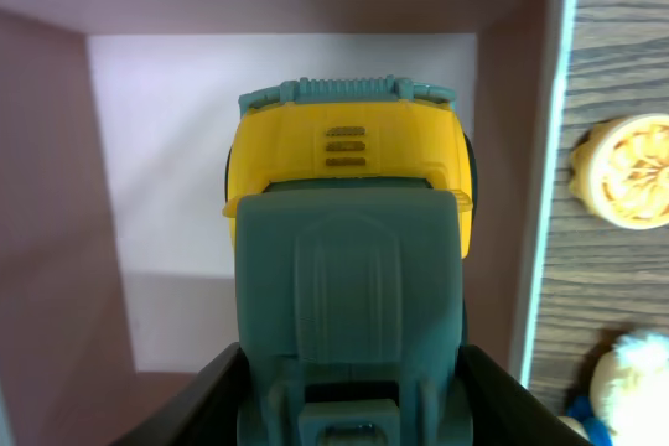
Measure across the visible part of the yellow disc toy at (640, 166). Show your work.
Actual size ~ 5.1 cm
Edges: (640, 115), (640, 228)
Apparent size = 228 - 115 = 113 px
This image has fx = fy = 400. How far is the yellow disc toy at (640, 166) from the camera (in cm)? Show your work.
Distance = focal length * actual size / apparent size = 400 * 5.1 / 113 = 18.1 cm
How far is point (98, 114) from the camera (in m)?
0.205
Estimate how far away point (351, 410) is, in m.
0.070
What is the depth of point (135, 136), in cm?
20.8
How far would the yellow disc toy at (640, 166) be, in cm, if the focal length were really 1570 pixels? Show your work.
Distance = focal length * actual size / apparent size = 1570 * 5.1 / 113 = 70.9 cm
